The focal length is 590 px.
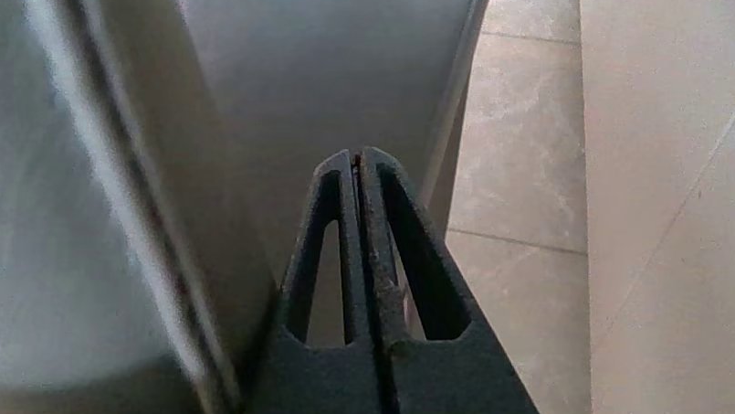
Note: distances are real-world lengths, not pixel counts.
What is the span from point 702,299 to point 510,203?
56.8 centimetres

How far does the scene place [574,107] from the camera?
118.4cm

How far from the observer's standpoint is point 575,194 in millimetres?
1034

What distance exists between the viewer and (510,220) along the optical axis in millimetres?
998

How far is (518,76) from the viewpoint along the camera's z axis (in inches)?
49.20

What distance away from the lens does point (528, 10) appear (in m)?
1.415

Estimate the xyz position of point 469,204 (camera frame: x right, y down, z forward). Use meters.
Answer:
(0.171, -0.006, 1.023)

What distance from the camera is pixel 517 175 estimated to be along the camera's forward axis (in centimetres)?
106.5

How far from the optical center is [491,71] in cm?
126.2

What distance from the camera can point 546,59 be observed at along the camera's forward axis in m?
1.284

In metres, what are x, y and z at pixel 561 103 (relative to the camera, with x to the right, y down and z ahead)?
(0.380, -0.205, 1.189)

